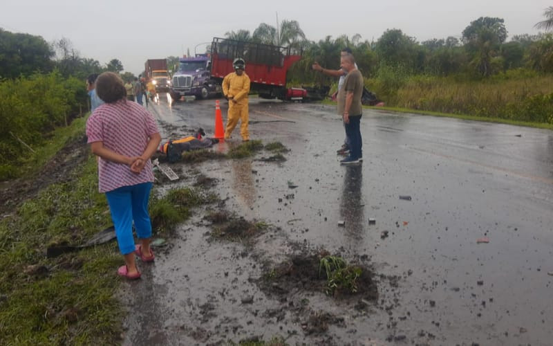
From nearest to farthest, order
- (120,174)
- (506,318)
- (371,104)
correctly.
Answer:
(506,318), (120,174), (371,104)

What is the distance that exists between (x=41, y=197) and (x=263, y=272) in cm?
533

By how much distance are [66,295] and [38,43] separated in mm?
57442

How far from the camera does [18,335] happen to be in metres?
3.26

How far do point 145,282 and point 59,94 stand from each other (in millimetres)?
25791

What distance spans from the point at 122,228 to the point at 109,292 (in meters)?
0.56

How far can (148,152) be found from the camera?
4.07m

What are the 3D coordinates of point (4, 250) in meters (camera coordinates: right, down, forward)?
(-3.11, 0.89, 5.27)

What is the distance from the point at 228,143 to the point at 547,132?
8676 millimetres

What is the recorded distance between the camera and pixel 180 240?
5027mm

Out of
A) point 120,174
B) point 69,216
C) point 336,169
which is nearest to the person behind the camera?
point 120,174

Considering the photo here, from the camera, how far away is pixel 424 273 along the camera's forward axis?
396 centimetres

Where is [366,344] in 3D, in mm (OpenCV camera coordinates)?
(583, 1114, 2998)

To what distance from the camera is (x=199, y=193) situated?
22.1 feet

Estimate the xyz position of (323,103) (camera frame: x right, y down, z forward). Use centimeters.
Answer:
(282, -413, 2738)

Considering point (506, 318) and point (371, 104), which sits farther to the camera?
point (371, 104)

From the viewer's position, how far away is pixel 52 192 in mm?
8008

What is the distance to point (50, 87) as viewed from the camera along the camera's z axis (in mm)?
26109

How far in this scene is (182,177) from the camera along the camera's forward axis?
7852 millimetres

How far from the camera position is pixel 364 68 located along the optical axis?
117 feet

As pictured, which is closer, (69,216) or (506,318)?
(506,318)

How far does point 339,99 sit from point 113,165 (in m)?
5.89
